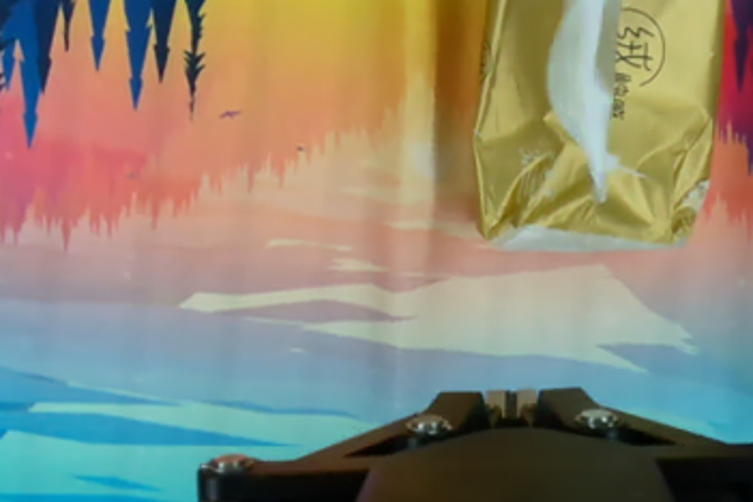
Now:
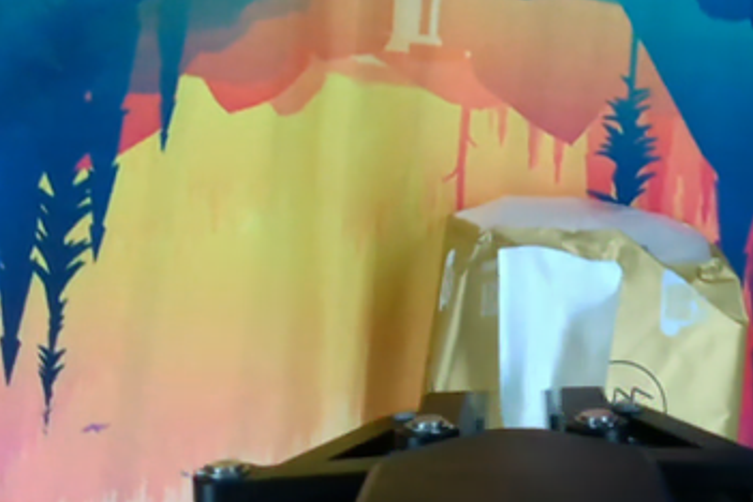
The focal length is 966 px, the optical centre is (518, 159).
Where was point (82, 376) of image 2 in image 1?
[218, 74]
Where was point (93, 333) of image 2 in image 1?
[225, 40]
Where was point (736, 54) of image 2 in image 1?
out of view
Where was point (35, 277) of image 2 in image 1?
out of view
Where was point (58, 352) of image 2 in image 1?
[200, 56]
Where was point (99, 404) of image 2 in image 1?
[232, 95]
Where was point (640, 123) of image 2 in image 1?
out of view
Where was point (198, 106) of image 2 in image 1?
out of view
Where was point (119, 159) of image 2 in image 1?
out of view
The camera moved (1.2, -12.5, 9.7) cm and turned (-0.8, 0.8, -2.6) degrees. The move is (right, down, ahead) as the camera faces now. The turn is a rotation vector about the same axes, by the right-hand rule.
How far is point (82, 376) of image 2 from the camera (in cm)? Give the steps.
Same point in image 1: (218, 74)
Lens distortion: small
Without the rotation = (218, 74) rotated by (0.8, -0.8, 2.6) degrees = (207, 46)
Parallax in y = 46 - 376 = -330 px
Pixels from centre = 46 - 159 = -113 px
Depth = (focal length × move down - pixels from centre × move ahead) / parallax = (966 × (-12.5) - (-113) × 9.7) / (-330) = (-12075 - (-1096.1)) / (-330) = -10978.9 / (-330) = 33.3 cm
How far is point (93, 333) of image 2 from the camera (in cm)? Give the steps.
Same point in image 1: (225, 40)
Lens distortion: small
Without the rotation = (225, 40) rotated by (0.8, -0.8, 2.6) degrees = (216, 12)
Parallax in y = 12 - 333 = -321 px
Pixels from centre = 12 - 159 = -147 px
Depth = (focal length × move down - pixels from centre × move ahead) / parallax = (966 × (-12.5) - (-147) × 9.7) / (-321) = (-12075 - (-1425.9)) / (-321) = -10649.1 / (-321) = 33.2 cm
